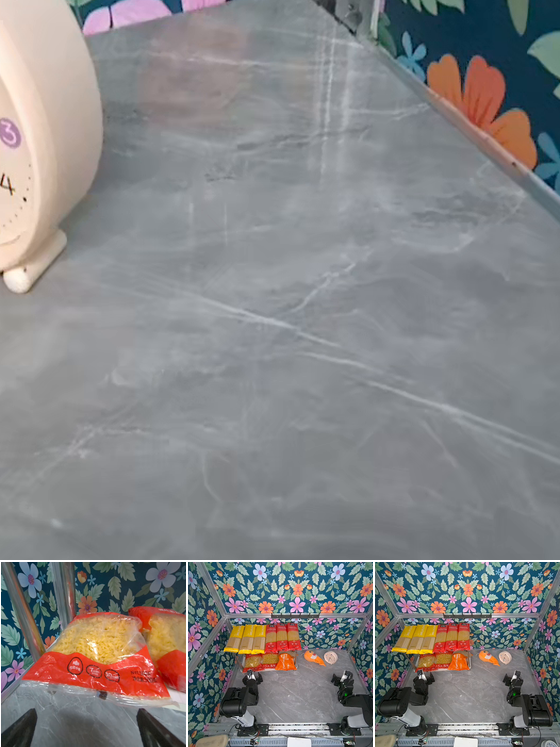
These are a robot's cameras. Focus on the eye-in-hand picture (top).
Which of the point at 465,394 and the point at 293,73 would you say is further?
the point at 293,73

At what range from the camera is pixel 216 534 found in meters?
0.204

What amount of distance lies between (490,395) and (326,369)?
50 millimetres

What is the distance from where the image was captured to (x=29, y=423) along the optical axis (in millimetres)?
224

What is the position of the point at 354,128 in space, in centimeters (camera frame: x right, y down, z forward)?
(3.1, -6.6, 35.4)

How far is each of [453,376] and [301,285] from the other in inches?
2.36

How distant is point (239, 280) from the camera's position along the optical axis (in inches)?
10.91

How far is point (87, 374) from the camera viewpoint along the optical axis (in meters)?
0.240

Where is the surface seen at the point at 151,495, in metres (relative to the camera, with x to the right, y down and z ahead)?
(-0.039, 0.061, 0.210)

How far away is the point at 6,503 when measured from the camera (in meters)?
0.203

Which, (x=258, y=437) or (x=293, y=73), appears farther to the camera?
(x=293, y=73)

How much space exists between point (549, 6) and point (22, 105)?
0.280 metres

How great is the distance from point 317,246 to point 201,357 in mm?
70

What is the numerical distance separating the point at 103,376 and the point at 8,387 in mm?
33

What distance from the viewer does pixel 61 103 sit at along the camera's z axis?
0.716ft

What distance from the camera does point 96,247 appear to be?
0.937ft

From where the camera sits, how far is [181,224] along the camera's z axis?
0.298 m

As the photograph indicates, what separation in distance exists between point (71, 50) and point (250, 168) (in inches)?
4.70

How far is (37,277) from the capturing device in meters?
0.267

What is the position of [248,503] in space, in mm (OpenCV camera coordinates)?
(-10, 62, 212)
